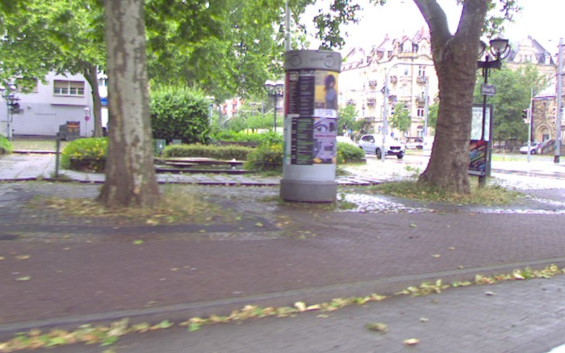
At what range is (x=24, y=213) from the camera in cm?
888

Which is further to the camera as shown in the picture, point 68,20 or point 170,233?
point 68,20

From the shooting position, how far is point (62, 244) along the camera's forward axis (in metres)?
7.10

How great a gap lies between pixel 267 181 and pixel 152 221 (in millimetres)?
6978

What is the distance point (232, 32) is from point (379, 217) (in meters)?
41.3

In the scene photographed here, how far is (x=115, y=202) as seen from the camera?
31.2 feet

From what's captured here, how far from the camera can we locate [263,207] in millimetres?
11008

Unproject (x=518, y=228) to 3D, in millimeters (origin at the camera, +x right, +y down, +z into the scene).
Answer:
(3478, 729, 9480)

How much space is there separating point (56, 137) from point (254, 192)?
15.0 feet

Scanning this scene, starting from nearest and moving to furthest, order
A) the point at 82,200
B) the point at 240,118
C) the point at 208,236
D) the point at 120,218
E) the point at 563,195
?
1. the point at 208,236
2. the point at 120,218
3. the point at 82,200
4. the point at 563,195
5. the point at 240,118

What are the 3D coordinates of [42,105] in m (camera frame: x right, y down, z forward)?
(-27.28, -7.74, 69.16)

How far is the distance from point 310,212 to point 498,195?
6.03 m

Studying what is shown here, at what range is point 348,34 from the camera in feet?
69.5

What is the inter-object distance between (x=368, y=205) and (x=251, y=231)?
4.14m

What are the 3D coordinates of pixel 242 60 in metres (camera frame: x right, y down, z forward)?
(-3.45, -9.63, 53.26)

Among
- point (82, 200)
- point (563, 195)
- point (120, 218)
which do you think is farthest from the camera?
point (563, 195)

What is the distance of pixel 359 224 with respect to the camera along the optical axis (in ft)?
30.6

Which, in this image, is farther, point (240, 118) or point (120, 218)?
point (240, 118)

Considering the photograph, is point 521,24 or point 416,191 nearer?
point 416,191

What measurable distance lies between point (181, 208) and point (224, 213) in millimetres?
661

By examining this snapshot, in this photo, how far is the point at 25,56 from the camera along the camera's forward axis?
4785 cm

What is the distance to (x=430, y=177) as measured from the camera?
569 inches

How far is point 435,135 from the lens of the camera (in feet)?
46.9
